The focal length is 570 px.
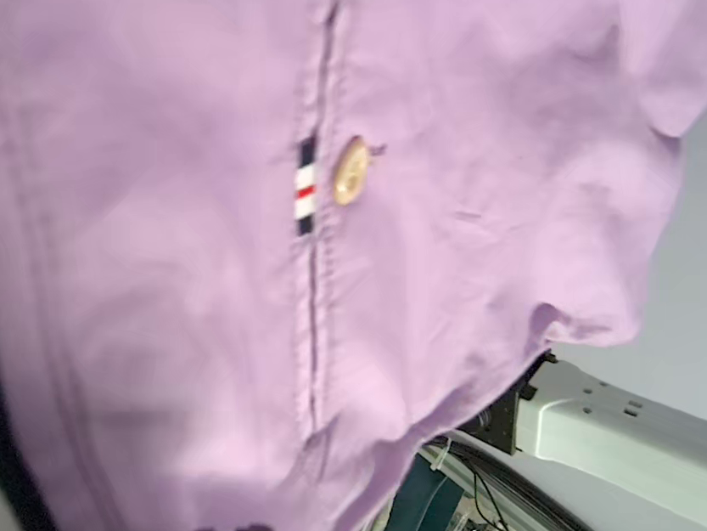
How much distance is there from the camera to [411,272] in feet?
0.504

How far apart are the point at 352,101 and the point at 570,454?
0.441 meters

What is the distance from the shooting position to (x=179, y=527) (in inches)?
4.29

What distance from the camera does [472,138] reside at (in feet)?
0.498

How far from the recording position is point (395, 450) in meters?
0.178

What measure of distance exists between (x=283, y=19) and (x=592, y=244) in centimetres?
20.9

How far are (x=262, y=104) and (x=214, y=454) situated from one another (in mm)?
67

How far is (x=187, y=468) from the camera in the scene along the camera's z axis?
108 mm

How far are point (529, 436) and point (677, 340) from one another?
12.92 inches

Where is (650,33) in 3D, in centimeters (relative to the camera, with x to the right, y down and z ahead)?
(9.1, -7.1, 20.9)

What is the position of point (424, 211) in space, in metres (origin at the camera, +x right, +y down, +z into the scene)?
(0.015, -0.013, 0.146)

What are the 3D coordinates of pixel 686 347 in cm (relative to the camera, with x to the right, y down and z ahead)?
(34.8, 8.1, 74.1)

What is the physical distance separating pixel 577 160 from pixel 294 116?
148mm

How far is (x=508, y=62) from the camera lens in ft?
0.493

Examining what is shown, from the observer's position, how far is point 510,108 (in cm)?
16.2

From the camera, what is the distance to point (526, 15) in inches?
5.69

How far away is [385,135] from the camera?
4.66 inches
